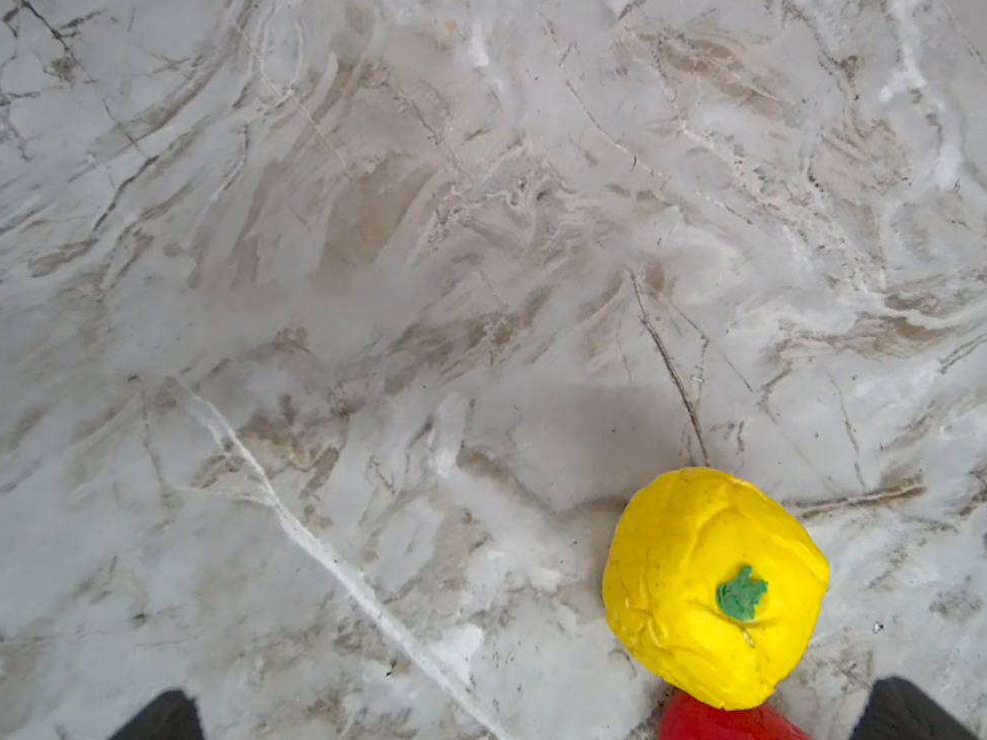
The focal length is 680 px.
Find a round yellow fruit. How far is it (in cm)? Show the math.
Pixel: (719, 570)
Edge pixels: (658, 676), (764, 495)
Size in pixels = √((764 − 658)² + (676 − 495)²) = 210 px
Actual size ≈ 5.9 cm
Distance from the camera = focal length × actual size / size in pixels = 680 × 5.9 / 210 = 19.1 cm
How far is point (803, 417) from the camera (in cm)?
27.2
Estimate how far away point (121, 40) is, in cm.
29.9
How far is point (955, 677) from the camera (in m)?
0.25
